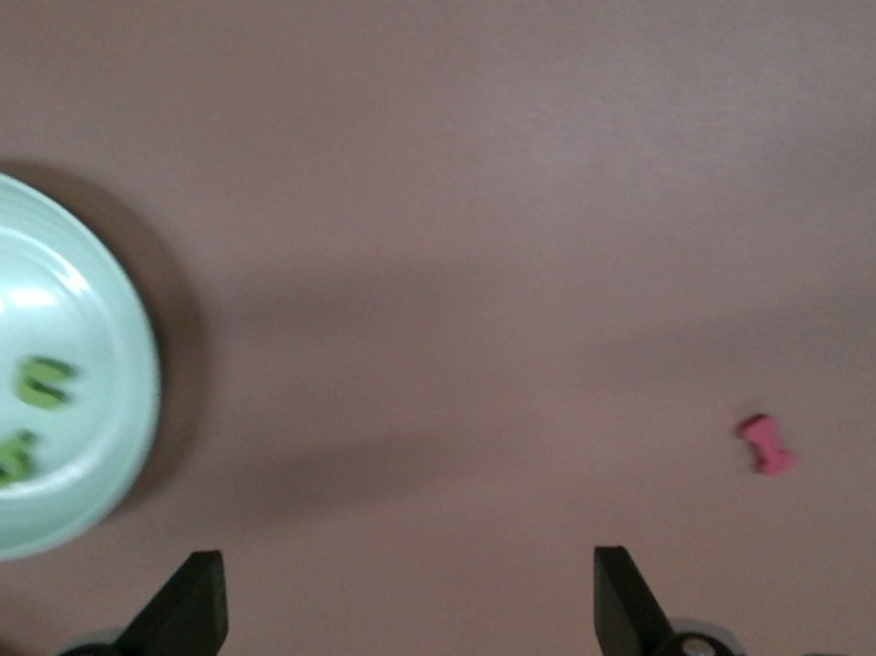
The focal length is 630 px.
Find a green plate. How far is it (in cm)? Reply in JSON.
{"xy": [46, 357], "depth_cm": 32.1}
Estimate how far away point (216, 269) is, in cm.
32.0
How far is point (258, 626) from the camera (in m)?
0.36
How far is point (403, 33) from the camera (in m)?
0.30
